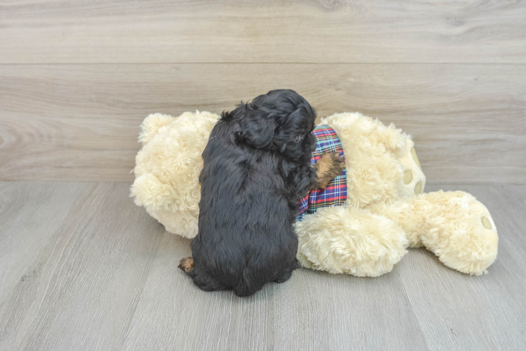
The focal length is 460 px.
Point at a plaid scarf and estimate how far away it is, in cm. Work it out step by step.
Position in the image: (335, 185)
Edge pixels: (315, 211), (329, 127)
Size in the image = √((329 − 315)² + (211 − 127)²) = 85 px
True size ≈ 11.2 cm
Depth = focal length × true size / size in the image = 460 × 11.2 / 85 = 60.6 cm
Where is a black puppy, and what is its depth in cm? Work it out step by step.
Position in the image: (256, 193)
Edge pixels: (225, 288), (288, 90)
Size in the image = √((288 − 225)² + (288 − 90)²) = 208 px
True size ≈ 24.0 cm
Depth = focal length × true size / size in the image = 460 × 24.0 / 208 = 53.1 cm
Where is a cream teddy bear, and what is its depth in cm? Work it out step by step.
Position in the image: (329, 229)
Edge pixels: (136, 159), (496, 232)
Size in the image = √((496 − 136)² + (232 − 159)²) = 367 px
True size ≈ 48.3 cm
Depth = focal length × true size / size in the image = 460 × 48.3 / 367 = 60.5 cm
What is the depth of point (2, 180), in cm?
81.9
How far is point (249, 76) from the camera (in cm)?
70.1
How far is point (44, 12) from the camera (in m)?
0.681
